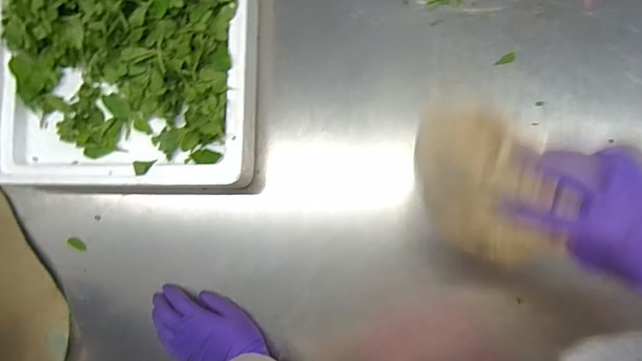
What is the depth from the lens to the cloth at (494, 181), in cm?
37.0
